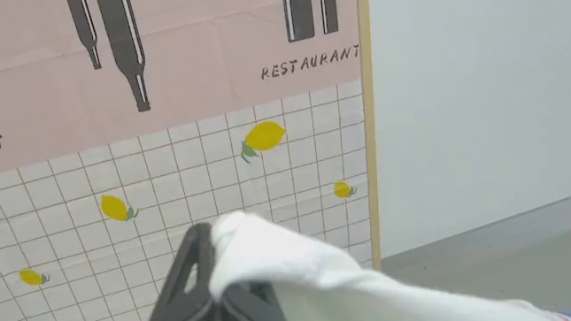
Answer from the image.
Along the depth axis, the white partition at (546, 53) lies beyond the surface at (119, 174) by 48.4 cm.
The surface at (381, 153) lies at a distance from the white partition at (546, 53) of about 46.0 cm.
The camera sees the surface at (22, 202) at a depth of 64.2 cm.
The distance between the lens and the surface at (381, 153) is 109.1 cm.
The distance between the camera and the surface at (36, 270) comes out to 68.5 cm.
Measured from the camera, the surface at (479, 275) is 126.4 cm away.
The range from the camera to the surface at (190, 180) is 74.2 cm.
